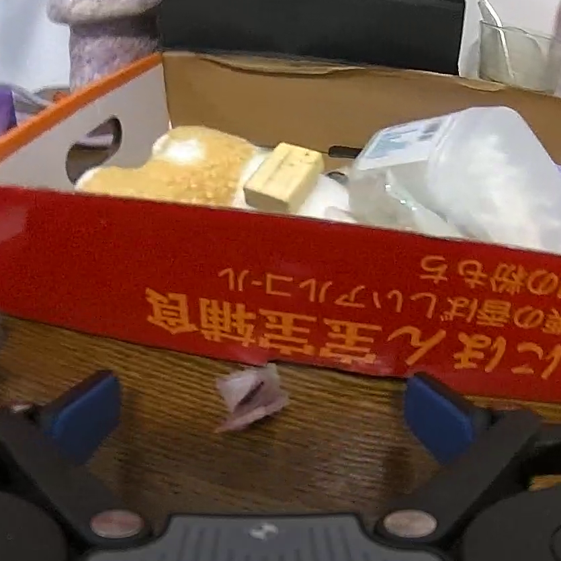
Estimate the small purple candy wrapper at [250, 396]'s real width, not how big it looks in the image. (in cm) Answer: Roughly 2.4 centimetres.
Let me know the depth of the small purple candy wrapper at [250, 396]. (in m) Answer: Close to 0.180 metres.
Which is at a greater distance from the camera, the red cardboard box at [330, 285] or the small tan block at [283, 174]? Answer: Farther: the small tan block
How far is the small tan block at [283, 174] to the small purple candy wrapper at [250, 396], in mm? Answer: Best guess: 91 millimetres.
